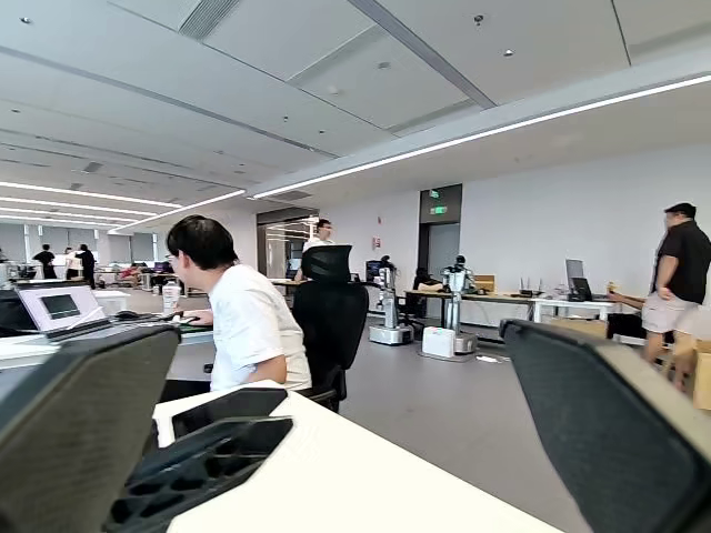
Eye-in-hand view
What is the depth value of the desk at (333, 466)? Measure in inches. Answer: Around 19.0 in.
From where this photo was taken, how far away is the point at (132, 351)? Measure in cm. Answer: Estimated at 7.3 cm.
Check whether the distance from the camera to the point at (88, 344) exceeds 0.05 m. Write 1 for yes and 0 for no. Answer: 1
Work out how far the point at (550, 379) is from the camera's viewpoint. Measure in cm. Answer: 7.2 cm or so.
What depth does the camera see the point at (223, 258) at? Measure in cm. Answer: Looks like 105.8 cm.
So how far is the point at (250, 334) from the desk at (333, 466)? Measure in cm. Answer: Just about 52.8 cm.
